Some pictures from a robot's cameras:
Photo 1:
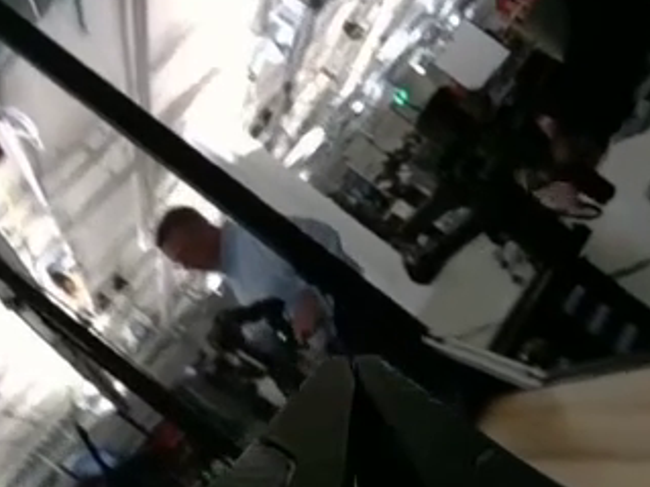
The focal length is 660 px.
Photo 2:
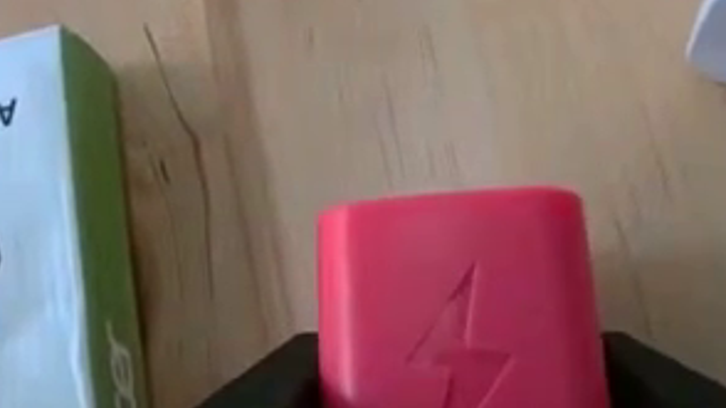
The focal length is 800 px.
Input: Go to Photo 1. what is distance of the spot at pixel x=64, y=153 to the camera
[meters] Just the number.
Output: 4.08
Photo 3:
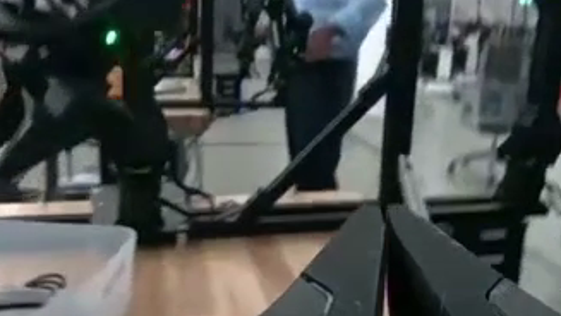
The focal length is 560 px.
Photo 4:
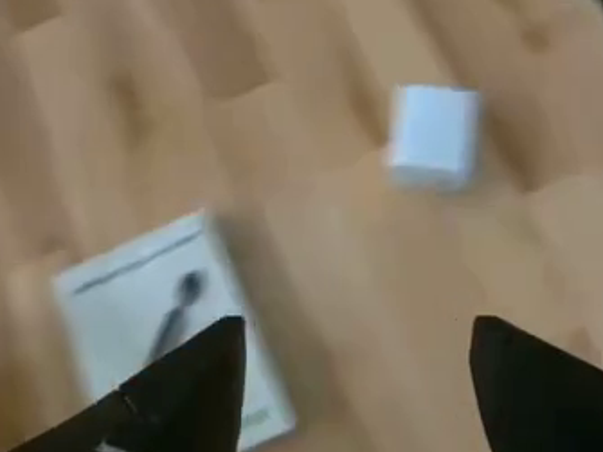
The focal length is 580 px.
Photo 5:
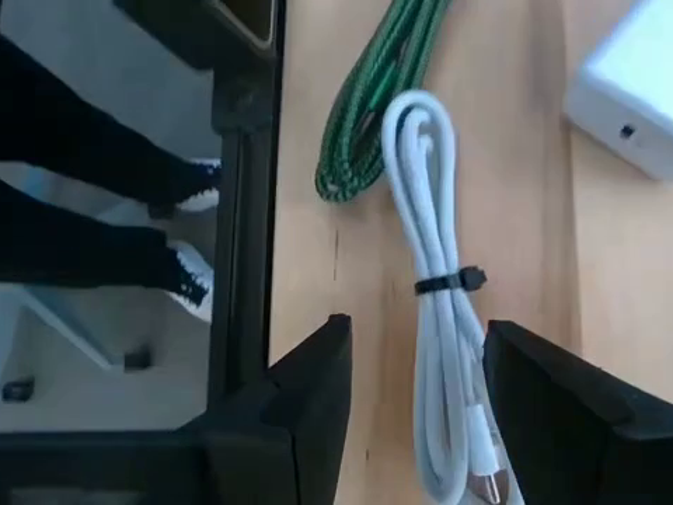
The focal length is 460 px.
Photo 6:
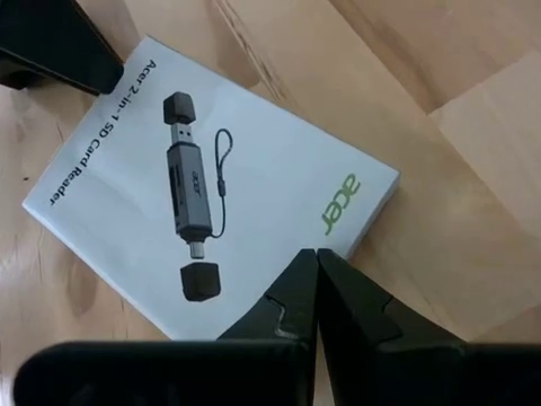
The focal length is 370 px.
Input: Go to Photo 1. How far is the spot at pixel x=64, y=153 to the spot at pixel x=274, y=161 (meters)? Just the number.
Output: 1.53
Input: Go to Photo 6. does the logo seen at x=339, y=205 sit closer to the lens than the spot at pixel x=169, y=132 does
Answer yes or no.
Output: yes
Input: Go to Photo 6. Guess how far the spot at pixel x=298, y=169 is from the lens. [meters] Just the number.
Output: 0.11
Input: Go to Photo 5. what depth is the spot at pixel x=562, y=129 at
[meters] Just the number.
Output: 0.13
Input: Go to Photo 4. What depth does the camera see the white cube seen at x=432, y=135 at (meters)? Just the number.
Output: 0.27
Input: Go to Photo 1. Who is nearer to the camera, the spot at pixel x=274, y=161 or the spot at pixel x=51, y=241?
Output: spot at pixel x=51, y=241
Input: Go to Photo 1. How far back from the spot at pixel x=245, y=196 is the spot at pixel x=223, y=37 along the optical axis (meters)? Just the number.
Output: 4.04
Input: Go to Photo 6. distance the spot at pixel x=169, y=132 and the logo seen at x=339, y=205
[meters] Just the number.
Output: 0.07
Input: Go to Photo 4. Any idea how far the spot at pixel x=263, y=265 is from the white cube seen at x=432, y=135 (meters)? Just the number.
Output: 0.11
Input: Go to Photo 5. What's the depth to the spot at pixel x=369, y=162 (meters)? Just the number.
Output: 0.13
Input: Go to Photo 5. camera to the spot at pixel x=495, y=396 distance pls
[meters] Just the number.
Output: 0.09
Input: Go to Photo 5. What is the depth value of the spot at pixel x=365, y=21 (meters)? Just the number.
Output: 0.15
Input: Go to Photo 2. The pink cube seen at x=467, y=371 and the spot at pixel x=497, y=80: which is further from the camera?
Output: spot at pixel x=497, y=80
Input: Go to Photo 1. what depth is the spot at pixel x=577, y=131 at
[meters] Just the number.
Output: 0.76
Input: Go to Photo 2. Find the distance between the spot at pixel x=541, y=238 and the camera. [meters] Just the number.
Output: 0.09
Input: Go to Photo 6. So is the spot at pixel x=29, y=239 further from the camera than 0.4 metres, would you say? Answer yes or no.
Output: no
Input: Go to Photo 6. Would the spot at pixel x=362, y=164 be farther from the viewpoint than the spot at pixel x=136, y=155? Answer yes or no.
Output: no
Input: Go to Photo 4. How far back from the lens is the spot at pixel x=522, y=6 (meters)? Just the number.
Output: 0.34
